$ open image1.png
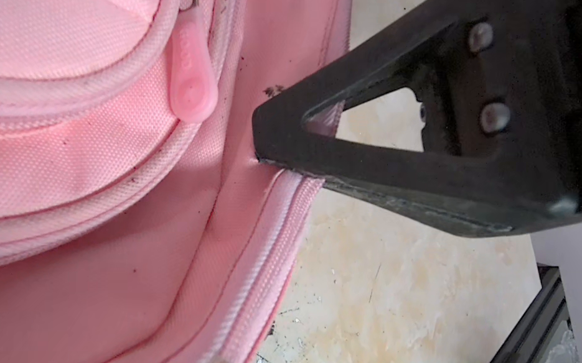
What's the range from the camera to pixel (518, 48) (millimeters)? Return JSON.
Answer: {"value_mm": 117}
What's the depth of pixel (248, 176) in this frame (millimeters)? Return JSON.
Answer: {"value_mm": 132}
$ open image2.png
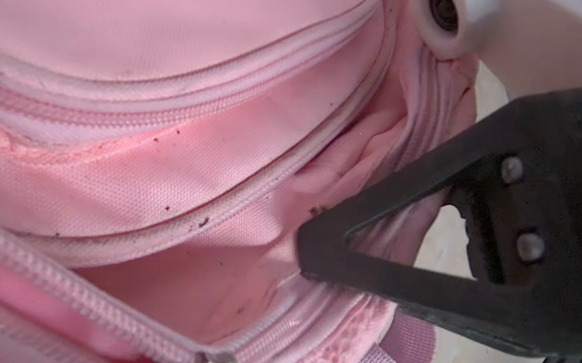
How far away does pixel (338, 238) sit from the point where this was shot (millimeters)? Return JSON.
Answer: {"value_mm": 129}
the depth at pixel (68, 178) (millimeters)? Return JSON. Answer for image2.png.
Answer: {"value_mm": 93}
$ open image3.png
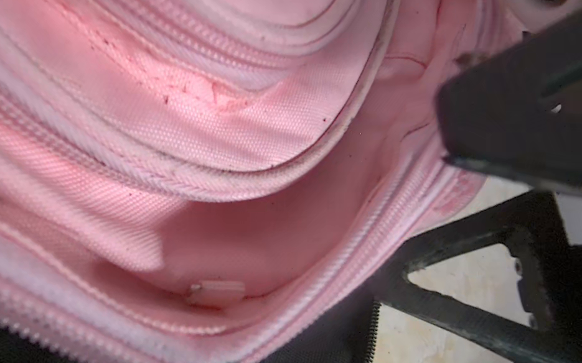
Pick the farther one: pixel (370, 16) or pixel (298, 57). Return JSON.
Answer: {"value": "pixel (370, 16)"}
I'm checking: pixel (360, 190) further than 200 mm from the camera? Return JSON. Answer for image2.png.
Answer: {"value": false}
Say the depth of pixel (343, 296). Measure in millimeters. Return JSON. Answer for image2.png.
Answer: {"value_mm": 134}
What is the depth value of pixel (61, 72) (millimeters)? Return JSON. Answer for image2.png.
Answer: {"value_mm": 88}
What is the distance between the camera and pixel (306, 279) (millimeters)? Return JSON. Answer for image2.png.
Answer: {"value_mm": 129}
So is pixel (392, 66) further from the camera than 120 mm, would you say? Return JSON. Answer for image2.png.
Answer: {"value": true}
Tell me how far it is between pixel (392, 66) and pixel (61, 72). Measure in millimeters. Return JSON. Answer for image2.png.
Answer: {"value_mm": 135}
